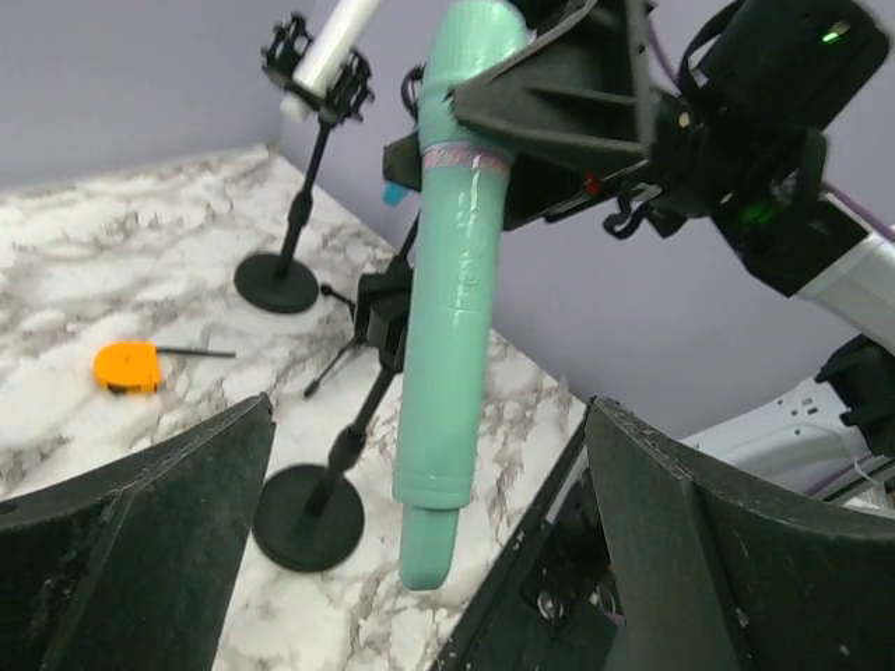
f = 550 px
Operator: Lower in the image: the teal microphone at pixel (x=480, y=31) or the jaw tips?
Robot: The jaw tips
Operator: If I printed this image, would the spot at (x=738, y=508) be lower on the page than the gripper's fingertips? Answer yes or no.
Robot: Yes
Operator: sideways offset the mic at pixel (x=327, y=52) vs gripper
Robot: 10.3 centimetres to the left
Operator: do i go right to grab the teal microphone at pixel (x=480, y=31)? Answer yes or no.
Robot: Yes
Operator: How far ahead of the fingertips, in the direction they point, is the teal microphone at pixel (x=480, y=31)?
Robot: 14.6 centimetres
